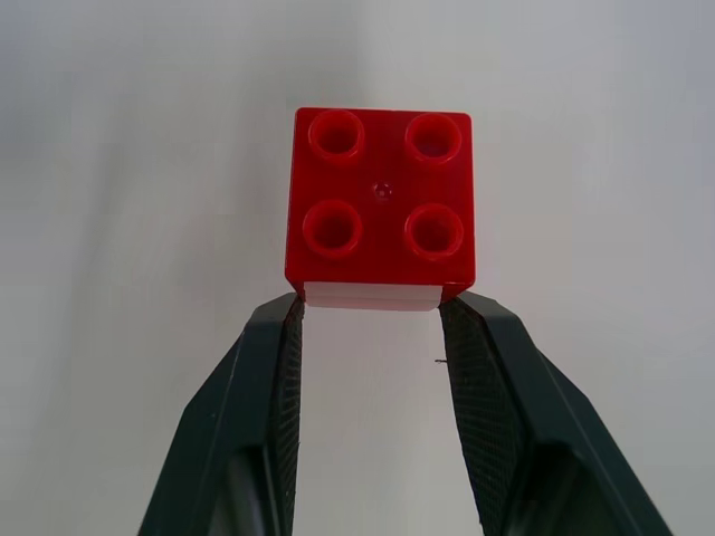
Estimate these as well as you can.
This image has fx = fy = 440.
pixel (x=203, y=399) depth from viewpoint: 0.06 m.
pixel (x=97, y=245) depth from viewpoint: 0.17 m.
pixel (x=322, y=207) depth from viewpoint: 0.08 m.
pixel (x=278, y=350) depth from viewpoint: 0.07 m.
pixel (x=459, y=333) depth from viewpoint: 0.09 m.
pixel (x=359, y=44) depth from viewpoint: 0.19 m.
